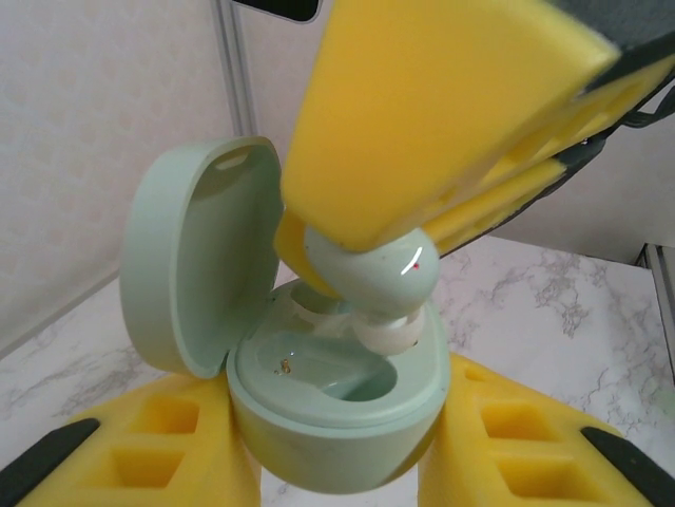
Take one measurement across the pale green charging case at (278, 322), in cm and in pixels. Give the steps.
Physical size ≈ 5.9 cm
Edge pixels: (140, 184), (416, 461)
Size in pixels = √((416 - 140)² + (461 - 184)²) = 391 px
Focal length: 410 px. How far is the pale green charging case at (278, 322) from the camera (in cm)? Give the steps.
Distance = focal length × physical size / size in pixels = 410 × 5.9 / 391 = 6.2 cm
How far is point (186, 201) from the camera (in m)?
0.06
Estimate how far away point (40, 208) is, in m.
0.52
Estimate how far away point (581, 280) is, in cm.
56.4
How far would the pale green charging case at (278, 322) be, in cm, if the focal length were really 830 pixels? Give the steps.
Distance = focal length × physical size / size in pixels = 830 × 5.9 / 391 = 12.5 cm
